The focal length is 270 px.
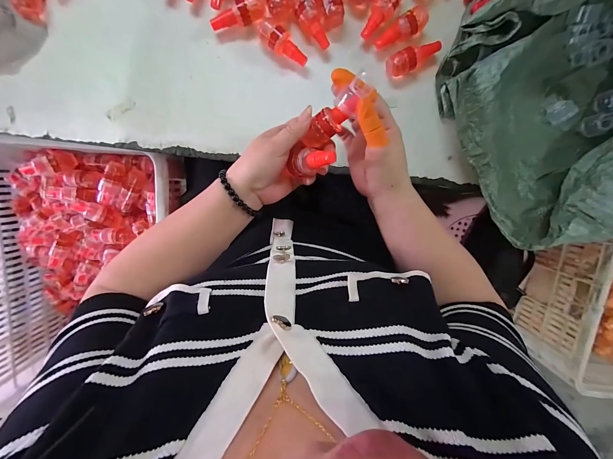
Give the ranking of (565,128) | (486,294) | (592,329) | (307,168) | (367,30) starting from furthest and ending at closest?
(592,329), (565,128), (367,30), (486,294), (307,168)

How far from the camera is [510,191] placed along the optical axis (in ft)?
1.412

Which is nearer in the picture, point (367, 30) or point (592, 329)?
point (367, 30)

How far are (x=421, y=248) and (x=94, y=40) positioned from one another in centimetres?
53.3

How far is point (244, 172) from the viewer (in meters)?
0.307

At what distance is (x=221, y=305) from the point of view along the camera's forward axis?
24.0cm

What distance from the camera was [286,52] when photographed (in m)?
0.378

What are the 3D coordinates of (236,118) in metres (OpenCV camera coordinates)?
(-0.107, -0.169, 0.416)

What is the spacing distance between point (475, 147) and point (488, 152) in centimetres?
2.2

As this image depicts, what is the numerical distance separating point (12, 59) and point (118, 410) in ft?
1.637

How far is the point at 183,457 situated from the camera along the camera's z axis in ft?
0.521

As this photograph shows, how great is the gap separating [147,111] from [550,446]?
542 millimetres

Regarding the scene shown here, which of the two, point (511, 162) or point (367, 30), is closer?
point (367, 30)

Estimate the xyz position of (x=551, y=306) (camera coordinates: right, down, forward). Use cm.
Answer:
(63.1, 19.9, 70.7)

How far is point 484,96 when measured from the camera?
383mm

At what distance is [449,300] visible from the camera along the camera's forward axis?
33.4cm

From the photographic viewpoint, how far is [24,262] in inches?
26.00

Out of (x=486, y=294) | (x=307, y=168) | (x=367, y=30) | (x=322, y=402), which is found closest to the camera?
(x=322, y=402)

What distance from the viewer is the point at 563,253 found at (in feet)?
2.276

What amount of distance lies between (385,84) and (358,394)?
0.408 m

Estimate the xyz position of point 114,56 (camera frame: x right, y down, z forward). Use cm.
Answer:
(-27.4, -24.8, 39.2)

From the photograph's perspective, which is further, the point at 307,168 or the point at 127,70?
the point at 127,70

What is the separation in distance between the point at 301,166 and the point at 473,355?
9.19 inches
